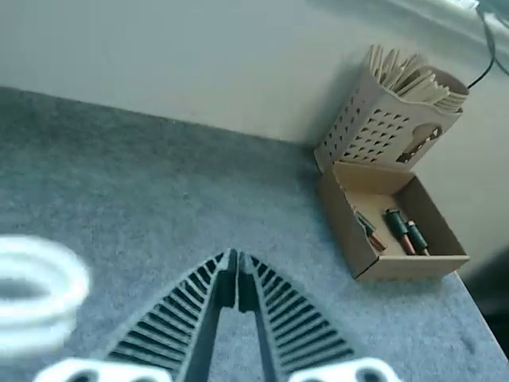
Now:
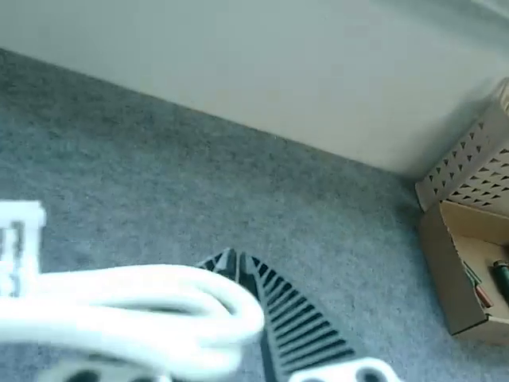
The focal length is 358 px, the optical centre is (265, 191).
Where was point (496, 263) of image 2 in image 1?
[388, 211]
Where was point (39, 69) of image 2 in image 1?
out of view
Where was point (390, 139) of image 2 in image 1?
[285, 112]
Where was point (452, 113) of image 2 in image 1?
[335, 82]
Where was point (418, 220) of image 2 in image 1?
[318, 183]
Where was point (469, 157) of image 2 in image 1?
[352, 119]
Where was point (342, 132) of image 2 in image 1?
[239, 110]
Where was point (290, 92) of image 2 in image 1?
[181, 75]
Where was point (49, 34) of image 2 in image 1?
out of view
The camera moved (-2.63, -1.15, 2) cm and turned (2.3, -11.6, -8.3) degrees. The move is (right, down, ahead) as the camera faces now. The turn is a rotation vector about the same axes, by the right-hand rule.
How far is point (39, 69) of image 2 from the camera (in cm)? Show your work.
Same point in image 1: out of view, so can't triangulate
Estimated depth: about 44.0 cm
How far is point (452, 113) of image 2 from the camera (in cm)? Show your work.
Same point in image 1: (335, 82)
Lens distortion: small
Without the rotation = (335, 82) rotated by (-2.3, 11.6, 8.3) degrees = (428, 108)
Shift in x = 428 - 452 = -24 px
Pixels from centre = 428 - 265 = 163 px
Depth = (focal length * move right - pixels from centre * move ahead) / shift = (358 * (-2.63) - 163 * 2) / (-24) = (-941.54 - 326) / (-24) = -1267.54 / (-24) = 52.8 cm
